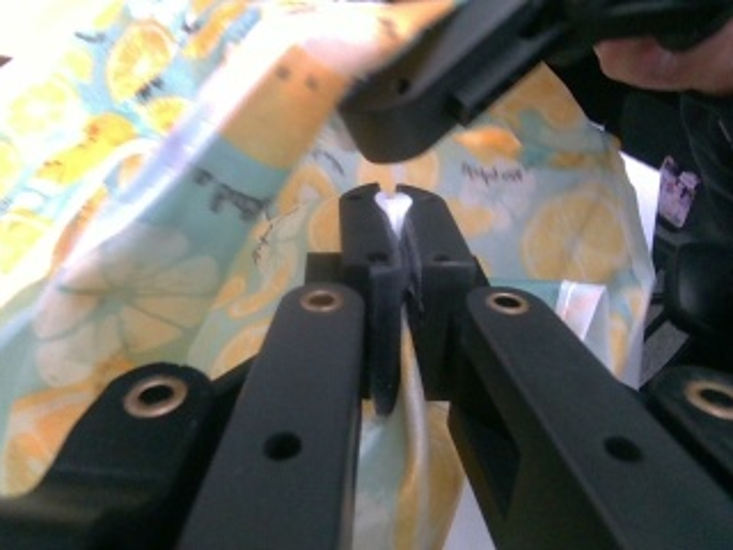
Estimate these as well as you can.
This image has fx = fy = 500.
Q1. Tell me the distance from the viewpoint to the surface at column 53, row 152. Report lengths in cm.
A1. 29.6 cm from the camera.

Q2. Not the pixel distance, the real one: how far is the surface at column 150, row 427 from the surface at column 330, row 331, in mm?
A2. Roughly 29 mm in a straight line.

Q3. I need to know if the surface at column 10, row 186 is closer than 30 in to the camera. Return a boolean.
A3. True

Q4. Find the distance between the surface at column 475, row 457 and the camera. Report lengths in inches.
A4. About 3.1 in from the camera.

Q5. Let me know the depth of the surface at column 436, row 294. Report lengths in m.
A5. Roughly 0.086 m from the viewpoint.

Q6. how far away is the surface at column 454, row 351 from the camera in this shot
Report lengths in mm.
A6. Maybe 87 mm.

